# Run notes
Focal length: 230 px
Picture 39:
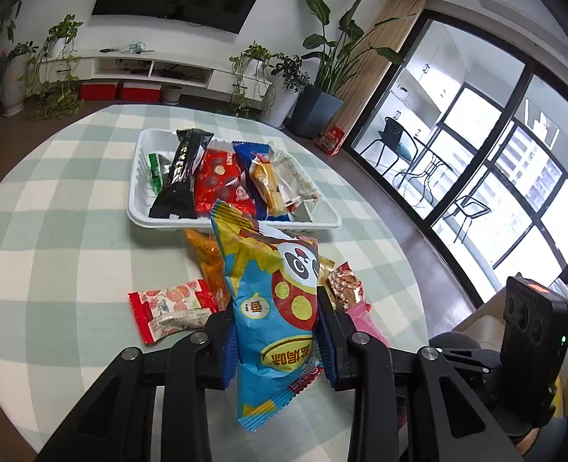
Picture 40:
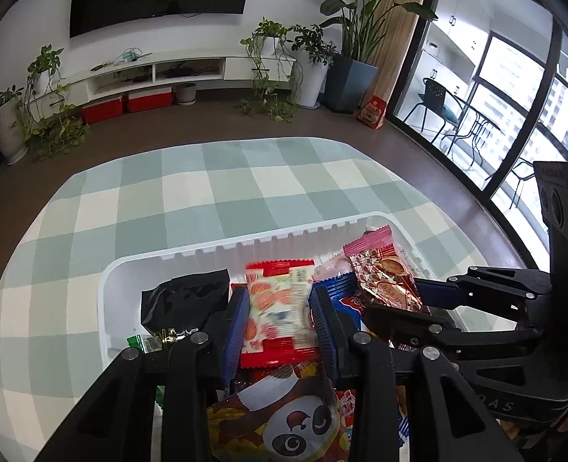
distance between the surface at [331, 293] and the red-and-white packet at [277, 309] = 5.5 centimetres
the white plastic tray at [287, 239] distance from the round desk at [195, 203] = 10.2 centimetres
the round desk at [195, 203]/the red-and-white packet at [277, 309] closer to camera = the red-and-white packet
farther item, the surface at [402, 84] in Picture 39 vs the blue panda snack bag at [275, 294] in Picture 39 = the surface at [402, 84] in Picture 39
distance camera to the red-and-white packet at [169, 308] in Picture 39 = 15.8 centimetres
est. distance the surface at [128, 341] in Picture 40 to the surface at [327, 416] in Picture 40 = 12.1 centimetres
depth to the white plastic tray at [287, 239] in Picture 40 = 18.7 centimetres
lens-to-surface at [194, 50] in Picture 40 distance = 125.6 centimetres
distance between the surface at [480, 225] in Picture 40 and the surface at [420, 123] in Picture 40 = 151.1 centimetres
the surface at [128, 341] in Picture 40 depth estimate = 11.0 centimetres
